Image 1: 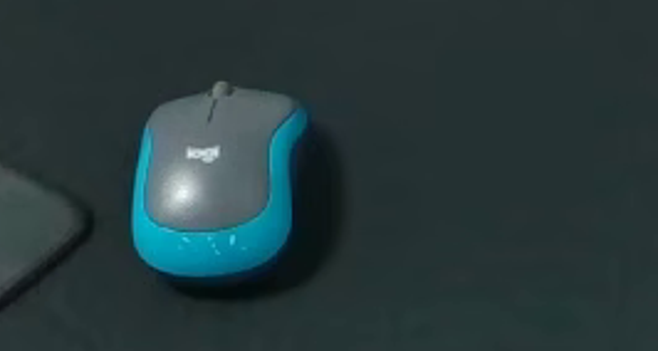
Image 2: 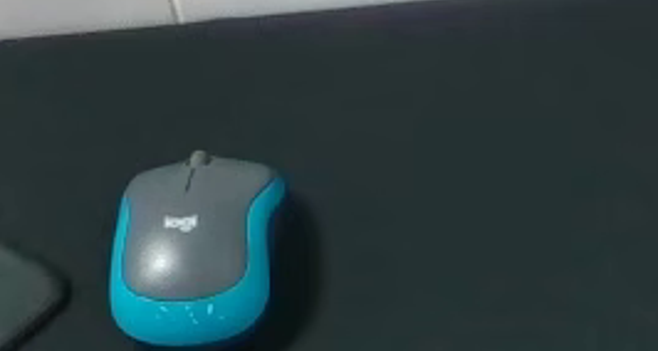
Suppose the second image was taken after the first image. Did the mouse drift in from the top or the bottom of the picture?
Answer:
the top
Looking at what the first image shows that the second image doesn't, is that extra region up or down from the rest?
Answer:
down
